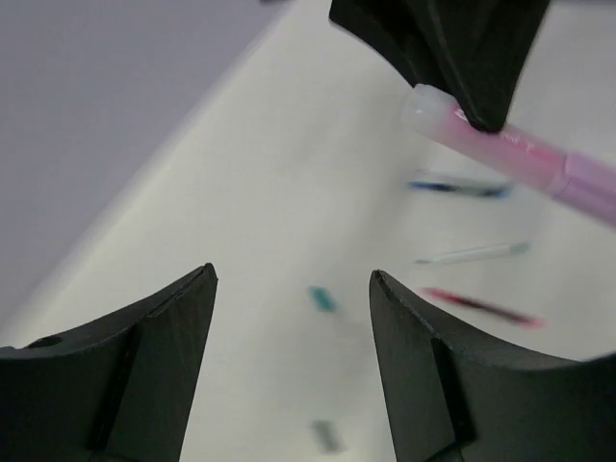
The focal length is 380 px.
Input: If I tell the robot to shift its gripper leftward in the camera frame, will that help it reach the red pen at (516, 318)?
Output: no
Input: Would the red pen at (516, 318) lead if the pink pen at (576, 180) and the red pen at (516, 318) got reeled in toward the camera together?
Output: no
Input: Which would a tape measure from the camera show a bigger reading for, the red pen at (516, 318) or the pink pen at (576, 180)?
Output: the red pen
